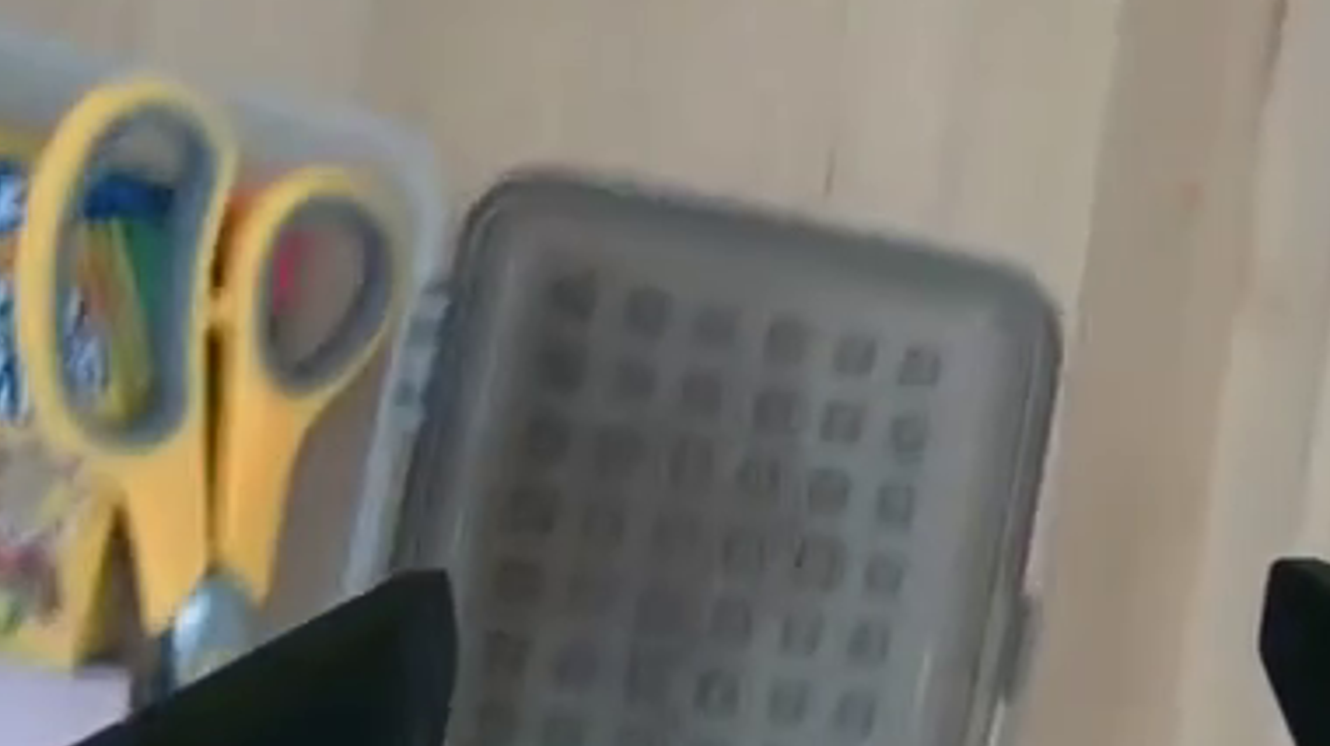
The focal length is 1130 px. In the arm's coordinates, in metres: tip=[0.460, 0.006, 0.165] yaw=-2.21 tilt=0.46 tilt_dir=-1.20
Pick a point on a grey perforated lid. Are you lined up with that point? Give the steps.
Grey perforated lid: pixel (701, 635)
Spot straight below the gripper: (626, 533)
Offset right in the image ≈ 0.018 m
Offset up in the image ≈ -0.025 m
Image right, in the arm's axes = (cos(yaw), sin(yaw)) = (cos(-2.21), sin(-2.21)) = (-0.597, -0.803)
Image up, in the arm's axes = (-sin(yaw), cos(yaw)) = (0.803, -0.597)
Move = offset right × image right + offset up × image up = 0.018 × (-0.597, -0.803) + (-0.025) × (0.803, -0.597) = (-0.031, 0.000) m
Goal = tip + move = (0.460, 0.006) + (-0.031, 0.000) = (0.429, 0.006) m
Length of the move = √((-0.031)² + 0.000²) = 0.031 m
Lined up (within 0.02 m)? 0.031 ≥ 0.02, so no
